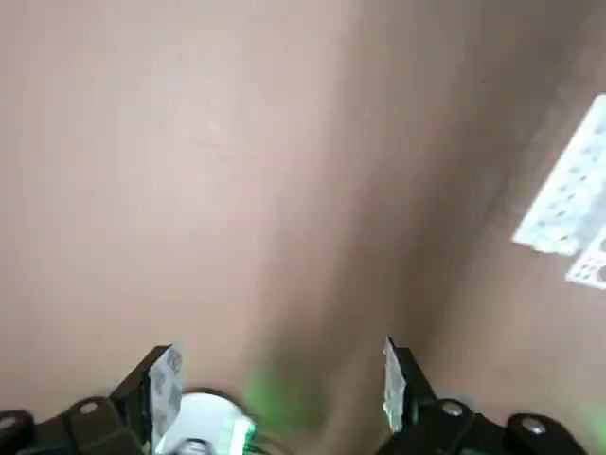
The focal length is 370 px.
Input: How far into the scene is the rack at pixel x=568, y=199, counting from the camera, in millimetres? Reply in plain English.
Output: The rack at pixel x=568, y=199 has a depth from the camera of 526 mm.
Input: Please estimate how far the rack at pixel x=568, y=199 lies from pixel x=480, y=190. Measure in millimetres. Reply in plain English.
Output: The segment joining the rack at pixel x=568, y=199 and pixel x=480, y=190 has a length of 127 mm.
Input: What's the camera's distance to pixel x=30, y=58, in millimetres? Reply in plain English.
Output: The camera sees pixel x=30, y=58 at a depth of 455 mm.
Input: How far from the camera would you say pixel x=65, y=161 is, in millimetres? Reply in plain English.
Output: The estimated depth of pixel x=65, y=161 from the camera is 514 mm.
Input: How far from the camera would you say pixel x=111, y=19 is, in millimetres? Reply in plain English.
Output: The depth of pixel x=111, y=19 is 436 mm.
